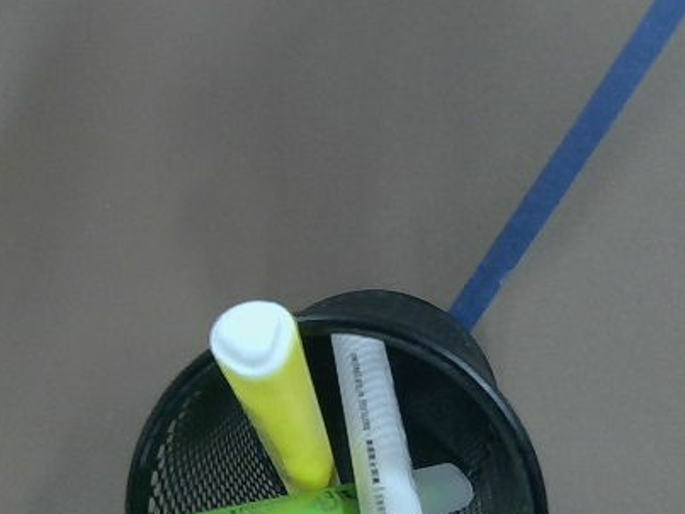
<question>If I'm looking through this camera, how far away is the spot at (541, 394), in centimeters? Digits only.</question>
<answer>25.2</answer>
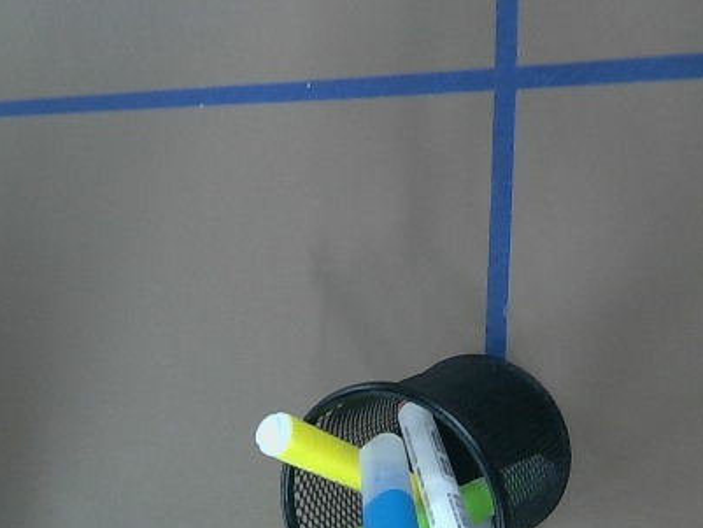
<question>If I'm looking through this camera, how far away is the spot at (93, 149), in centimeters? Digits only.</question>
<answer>48.4</answer>
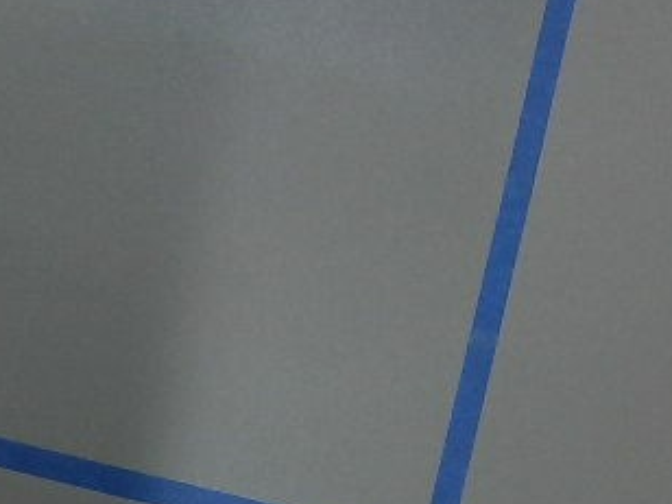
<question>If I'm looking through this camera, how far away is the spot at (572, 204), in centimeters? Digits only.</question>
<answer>37.2</answer>
